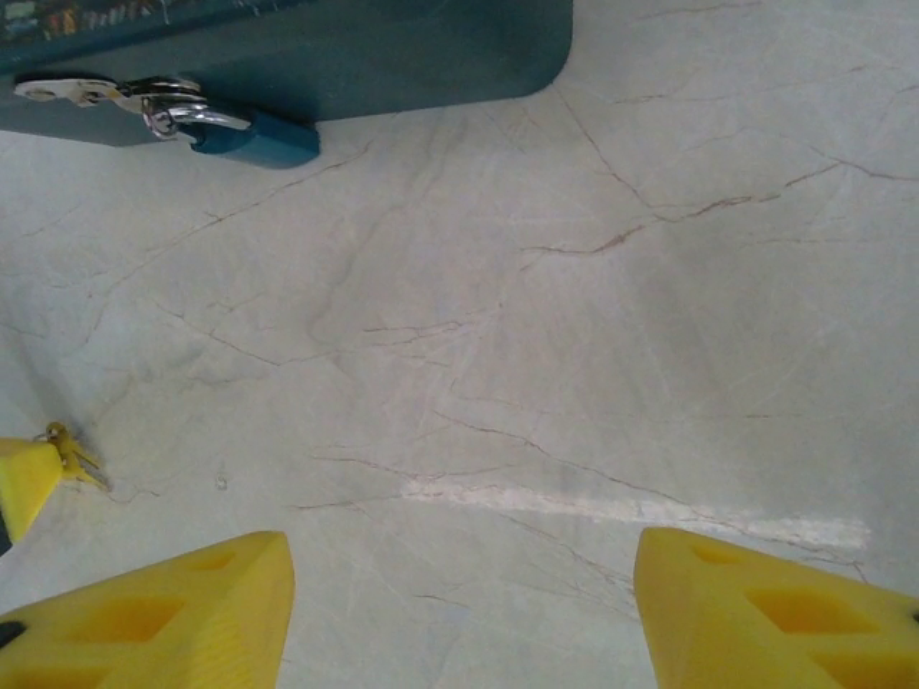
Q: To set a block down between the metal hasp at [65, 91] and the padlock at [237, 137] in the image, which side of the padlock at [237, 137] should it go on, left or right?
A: Left
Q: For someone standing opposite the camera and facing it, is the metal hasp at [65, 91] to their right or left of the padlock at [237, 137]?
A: Right
